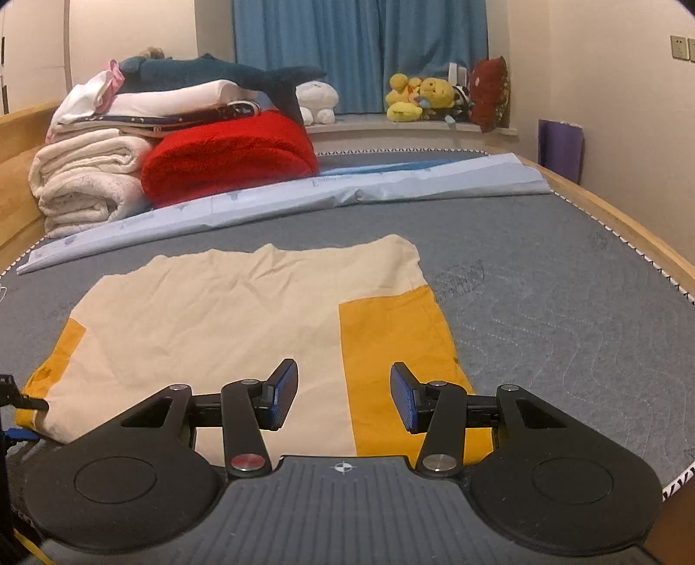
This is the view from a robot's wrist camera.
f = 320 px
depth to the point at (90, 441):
51 mm
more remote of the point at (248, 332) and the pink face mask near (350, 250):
not in frame
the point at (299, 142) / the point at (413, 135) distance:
657 mm
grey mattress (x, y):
(542, 278)
